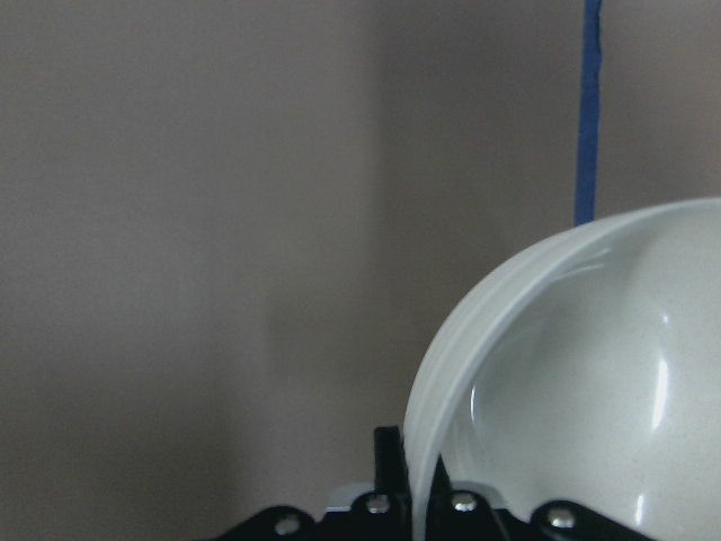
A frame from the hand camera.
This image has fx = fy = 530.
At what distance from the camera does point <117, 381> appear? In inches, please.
7.6 in
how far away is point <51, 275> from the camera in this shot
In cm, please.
18.3 cm
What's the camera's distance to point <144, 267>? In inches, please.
7.5 in
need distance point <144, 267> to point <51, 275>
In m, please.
0.031 m
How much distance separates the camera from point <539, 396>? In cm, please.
18.9 cm
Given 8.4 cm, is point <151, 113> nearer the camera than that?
no
